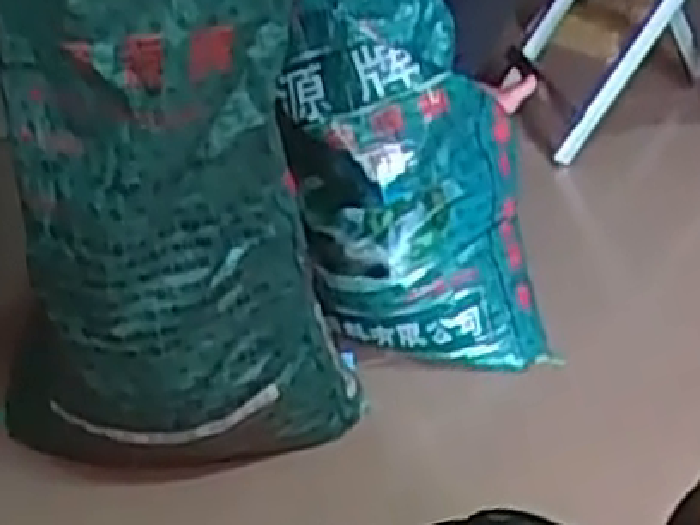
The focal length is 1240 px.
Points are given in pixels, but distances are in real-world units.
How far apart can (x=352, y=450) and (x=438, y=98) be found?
15.21 inches

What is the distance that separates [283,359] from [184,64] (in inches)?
14.13

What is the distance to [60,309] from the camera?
1140 mm

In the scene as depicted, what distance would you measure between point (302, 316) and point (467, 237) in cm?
20.3

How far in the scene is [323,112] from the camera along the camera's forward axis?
1.248m

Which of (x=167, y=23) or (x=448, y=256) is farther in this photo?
(x=448, y=256)

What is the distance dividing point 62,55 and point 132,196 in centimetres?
13.4

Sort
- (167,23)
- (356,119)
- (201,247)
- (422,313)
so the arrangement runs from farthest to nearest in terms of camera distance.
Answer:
(422,313), (356,119), (201,247), (167,23)

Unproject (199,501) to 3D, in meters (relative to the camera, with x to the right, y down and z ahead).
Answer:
(-0.152, 0.244, 1.246)

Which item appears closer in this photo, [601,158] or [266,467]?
[266,467]

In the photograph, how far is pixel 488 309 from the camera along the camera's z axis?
1.392 metres

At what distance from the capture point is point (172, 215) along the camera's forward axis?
1.103 meters

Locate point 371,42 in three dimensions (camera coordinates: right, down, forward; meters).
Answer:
(0.019, -0.214, 1.233)

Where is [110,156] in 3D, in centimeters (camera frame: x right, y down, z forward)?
(-20.6, -9.1, 106.0)

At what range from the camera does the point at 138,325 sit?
45.21 inches

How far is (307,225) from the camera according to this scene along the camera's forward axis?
4.422 ft

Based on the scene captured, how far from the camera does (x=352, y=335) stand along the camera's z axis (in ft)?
4.695

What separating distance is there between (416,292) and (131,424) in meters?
0.345

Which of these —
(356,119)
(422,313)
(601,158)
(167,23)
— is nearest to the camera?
(167,23)

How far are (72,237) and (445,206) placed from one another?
0.406m

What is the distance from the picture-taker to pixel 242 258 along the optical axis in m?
1.172

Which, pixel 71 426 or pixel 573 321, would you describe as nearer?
pixel 71 426

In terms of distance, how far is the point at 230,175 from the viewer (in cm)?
111.1
